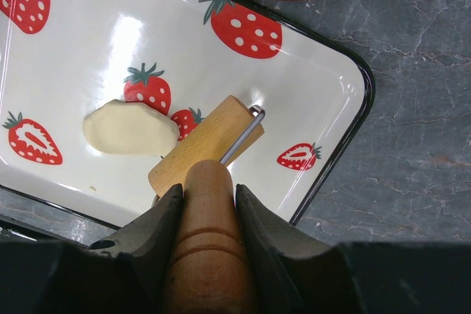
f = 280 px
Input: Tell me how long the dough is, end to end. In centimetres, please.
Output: About 9.8cm.
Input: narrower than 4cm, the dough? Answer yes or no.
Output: No.
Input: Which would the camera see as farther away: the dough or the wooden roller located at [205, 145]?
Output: The dough.
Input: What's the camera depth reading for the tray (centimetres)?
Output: About 26.5cm.
